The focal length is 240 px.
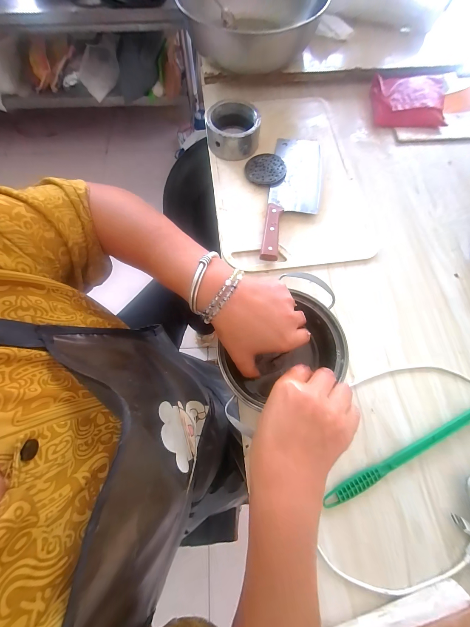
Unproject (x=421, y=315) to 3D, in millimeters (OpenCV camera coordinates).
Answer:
(309, 4, 401)

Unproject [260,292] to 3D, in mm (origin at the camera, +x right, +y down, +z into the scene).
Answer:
(27, -22, 254)

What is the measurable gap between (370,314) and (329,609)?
383mm

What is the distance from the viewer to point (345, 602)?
0.288 metres

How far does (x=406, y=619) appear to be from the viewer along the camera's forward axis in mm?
266

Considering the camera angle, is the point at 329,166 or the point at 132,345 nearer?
the point at 132,345

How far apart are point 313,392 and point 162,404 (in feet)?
0.580

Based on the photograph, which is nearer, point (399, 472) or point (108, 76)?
point (399, 472)

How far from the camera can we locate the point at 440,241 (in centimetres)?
43.5

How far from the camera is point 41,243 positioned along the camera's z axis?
0.229 m

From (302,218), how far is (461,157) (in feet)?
1.172

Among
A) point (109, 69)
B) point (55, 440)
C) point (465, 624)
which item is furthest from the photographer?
point (109, 69)

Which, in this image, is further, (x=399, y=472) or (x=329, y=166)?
(x=329, y=166)

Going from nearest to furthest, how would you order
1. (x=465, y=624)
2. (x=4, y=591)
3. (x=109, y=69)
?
(x=4, y=591) → (x=465, y=624) → (x=109, y=69)

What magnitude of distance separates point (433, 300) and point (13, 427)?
54.9 cm

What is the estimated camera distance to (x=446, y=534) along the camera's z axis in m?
0.303

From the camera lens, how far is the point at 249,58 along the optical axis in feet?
1.613

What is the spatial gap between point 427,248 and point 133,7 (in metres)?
1.256

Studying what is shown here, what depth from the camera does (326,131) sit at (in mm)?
503

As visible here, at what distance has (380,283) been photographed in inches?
16.34

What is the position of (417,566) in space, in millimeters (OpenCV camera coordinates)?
(224, 311, 297)

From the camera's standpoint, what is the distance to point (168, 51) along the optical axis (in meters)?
1.002

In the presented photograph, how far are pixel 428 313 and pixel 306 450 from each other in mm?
353
